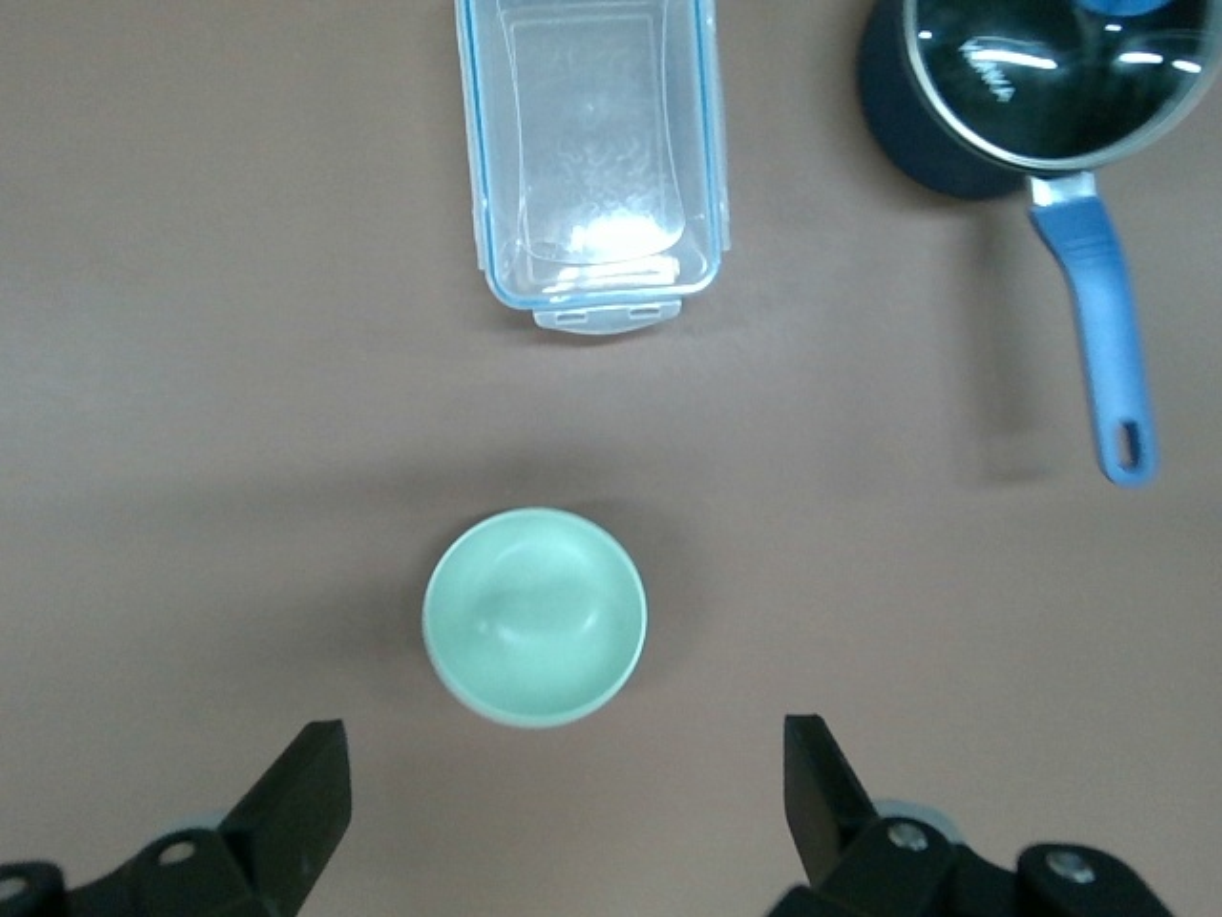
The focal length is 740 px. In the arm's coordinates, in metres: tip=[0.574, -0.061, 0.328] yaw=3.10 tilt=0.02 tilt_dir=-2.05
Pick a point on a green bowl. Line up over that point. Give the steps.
Green bowl: pixel (537, 616)
Where the gripper would land: (589, 506)
Error right in the image ~ -0.034 m
Error up in the image ~ -0.069 m
Image right, in the arm's axes = (cos(yaw), sin(yaw)) = (cos(3.10), sin(3.10)) = (-0.999, 0.042)
Image up, in the arm's axes = (-sin(yaw), cos(yaw)) = (-0.042, -0.999)
Move = error right * image right + error up * image up = -0.034 * (-0.999, 0.042) + (-0.069) * (-0.042, -0.999) = (0.037, 0.068) m
Target = tip + move = (0.574, -0.061) + (0.037, 0.068) = (0.611, 0.007) m
Length of the move = sqrt(0.037**2 + 0.068**2) = 0.077 m
Lined up to begin with (within 0.02 m)? 0.077 >= 0.02, so no
